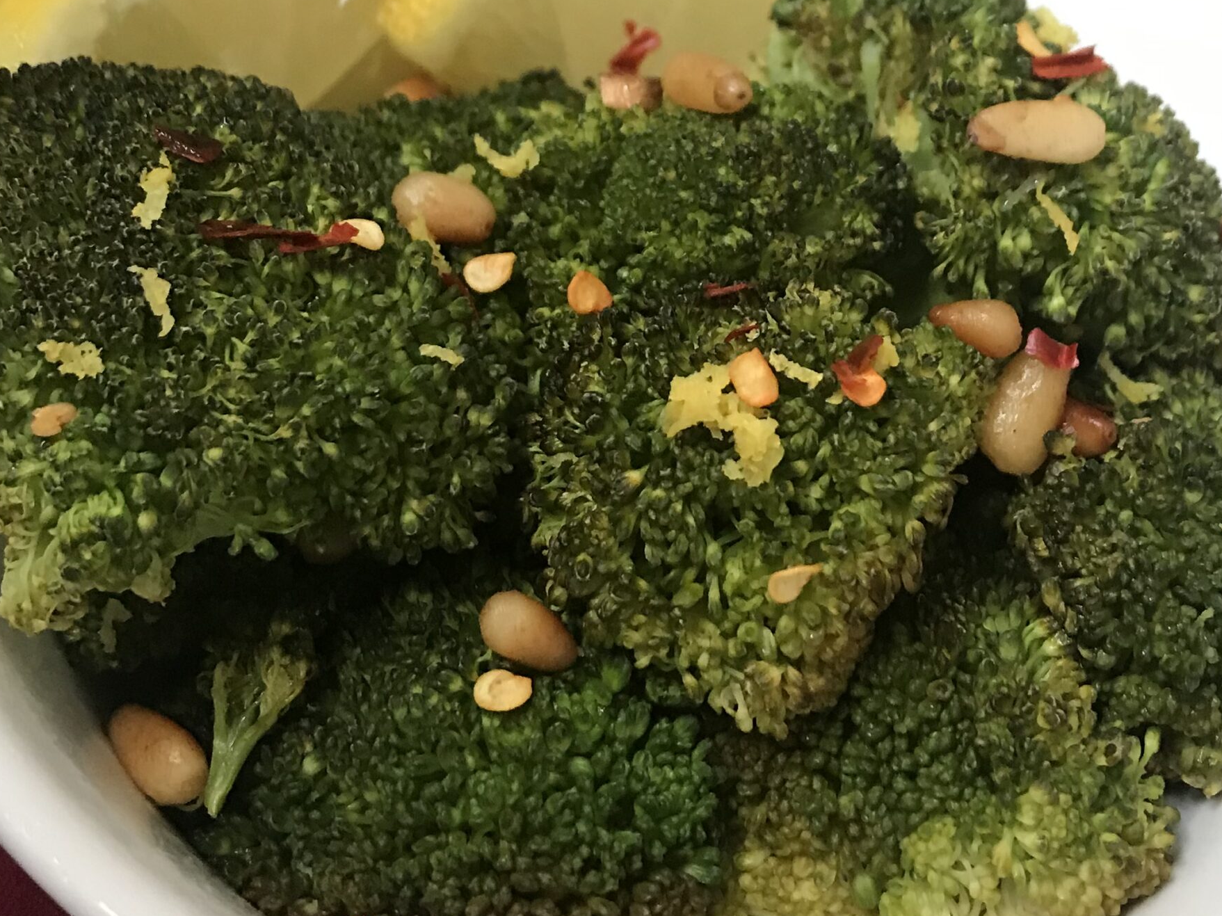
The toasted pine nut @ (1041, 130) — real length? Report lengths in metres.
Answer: 0.013 metres
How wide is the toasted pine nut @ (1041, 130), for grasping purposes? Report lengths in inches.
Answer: 0.2 inches
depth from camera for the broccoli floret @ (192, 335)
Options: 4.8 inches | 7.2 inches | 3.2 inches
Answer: 7.2 inches
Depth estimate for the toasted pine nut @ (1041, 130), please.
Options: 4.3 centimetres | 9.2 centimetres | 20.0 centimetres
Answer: 20.0 centimetres
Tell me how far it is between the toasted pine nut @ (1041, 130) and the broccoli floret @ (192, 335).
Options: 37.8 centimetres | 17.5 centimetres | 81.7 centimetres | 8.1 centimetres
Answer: 8.1 centimetres
